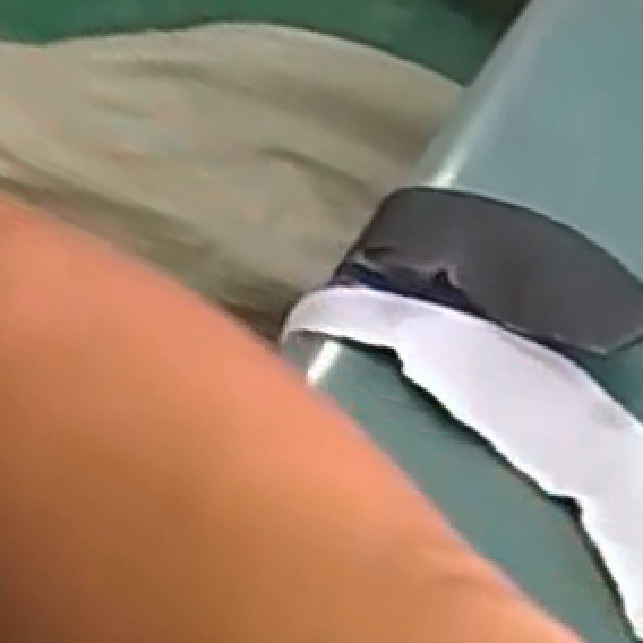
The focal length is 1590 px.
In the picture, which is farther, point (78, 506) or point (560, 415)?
point (560, 415)

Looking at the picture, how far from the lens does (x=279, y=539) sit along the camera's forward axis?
0.23 m

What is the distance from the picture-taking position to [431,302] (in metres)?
0.39

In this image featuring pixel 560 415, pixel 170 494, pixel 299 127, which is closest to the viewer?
pixel 170 494

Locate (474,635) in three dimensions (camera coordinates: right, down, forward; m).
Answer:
(0.020, 0.042, 0.211)

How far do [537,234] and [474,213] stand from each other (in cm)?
2.1

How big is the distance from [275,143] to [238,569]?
2.512 ft

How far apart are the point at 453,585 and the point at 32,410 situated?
3.34 inches

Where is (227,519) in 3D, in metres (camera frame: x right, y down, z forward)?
(-0.014, 0.030, 0.243)

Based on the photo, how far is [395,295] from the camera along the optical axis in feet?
1.29

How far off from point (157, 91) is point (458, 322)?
2.106 ft

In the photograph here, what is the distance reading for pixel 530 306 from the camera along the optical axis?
383 millimetres

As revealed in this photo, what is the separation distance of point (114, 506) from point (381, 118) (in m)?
0.77

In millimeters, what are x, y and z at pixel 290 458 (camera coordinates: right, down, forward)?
(-5, 22, 250)

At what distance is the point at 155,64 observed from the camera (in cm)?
101.7

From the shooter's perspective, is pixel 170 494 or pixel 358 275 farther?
pixel 358 275

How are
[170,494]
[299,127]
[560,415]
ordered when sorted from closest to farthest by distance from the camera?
1. [170,494]
2. [560,415]
3. [299,127]

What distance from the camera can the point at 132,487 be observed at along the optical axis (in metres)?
0.26

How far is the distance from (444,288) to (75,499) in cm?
15.2

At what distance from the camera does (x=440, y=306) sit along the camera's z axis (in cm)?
39.1

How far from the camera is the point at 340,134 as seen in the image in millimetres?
991

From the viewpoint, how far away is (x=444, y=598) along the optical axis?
0.712 ft
